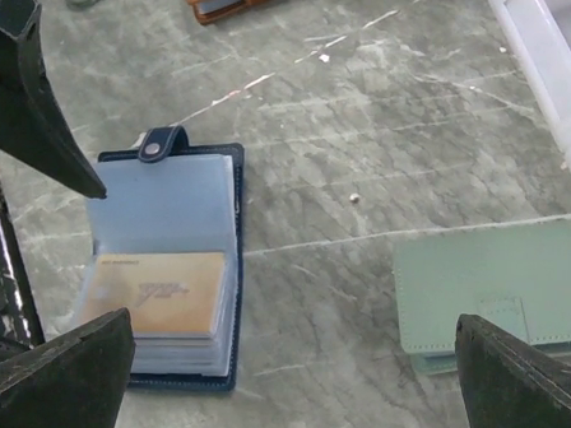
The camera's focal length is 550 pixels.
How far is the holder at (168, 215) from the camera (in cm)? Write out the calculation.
Real span: about 16.1 cm
Edge pixels: (151, 388), (169, 127)
Apparent span = sqrt((169 - 151)^2 + (388 - 127)^2) = 262 px
Depth = focal length * real span / apparent span = 550 * 16.1 / 262 = 33.8 cm
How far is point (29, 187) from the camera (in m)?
0.404
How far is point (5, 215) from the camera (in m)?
0.400
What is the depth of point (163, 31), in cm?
42.9
